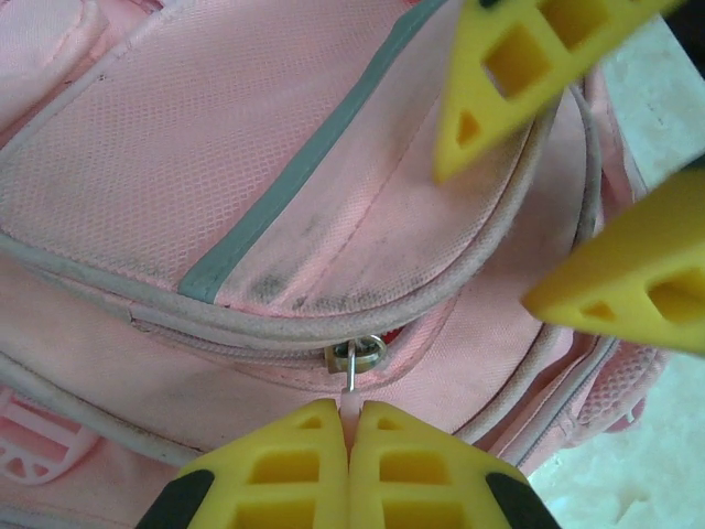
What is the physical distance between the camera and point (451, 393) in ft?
0.41

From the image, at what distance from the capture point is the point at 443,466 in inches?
2.69

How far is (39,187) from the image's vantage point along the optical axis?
119 mm

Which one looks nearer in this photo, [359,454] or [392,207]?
[359,454]

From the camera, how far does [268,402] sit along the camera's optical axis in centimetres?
11.5

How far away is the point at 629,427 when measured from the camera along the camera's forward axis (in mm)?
227

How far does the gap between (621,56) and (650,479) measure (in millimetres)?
320

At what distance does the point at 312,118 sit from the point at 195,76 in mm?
51

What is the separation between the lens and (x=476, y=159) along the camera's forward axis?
10.6 centimetres

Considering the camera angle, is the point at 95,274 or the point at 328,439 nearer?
the point at 328,439

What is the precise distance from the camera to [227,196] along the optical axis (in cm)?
11.7

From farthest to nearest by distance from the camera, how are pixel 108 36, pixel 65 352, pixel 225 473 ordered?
pixel 108 36 → pixel 65 352 → pixel 225 473

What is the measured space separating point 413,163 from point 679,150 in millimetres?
325

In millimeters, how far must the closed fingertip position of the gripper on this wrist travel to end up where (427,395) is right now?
38

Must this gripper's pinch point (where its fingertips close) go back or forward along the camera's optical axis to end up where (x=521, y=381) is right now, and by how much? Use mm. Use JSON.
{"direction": "forward", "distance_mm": 36}

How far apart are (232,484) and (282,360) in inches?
1.89

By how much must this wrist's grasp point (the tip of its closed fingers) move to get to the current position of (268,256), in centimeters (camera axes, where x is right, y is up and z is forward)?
(-1.8, 3.7, 0.5)

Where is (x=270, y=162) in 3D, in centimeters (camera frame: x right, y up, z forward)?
(-2.1, 3.0, 12.4)

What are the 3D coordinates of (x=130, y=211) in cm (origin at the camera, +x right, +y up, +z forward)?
(-5.7, 1.5, 11.5)

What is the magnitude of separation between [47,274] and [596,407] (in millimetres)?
172

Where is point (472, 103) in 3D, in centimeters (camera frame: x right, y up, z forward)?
(2.6, 3.4, 8.9)

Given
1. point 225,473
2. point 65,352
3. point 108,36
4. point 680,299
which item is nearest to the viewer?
point 225,473

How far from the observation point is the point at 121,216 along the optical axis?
0.373ft

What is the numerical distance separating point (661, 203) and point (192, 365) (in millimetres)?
125

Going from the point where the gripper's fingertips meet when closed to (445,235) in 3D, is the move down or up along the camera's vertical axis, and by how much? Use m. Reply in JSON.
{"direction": "up", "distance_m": 0.042}

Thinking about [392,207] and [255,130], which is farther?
[255,130]

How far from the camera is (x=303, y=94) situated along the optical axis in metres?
0.14
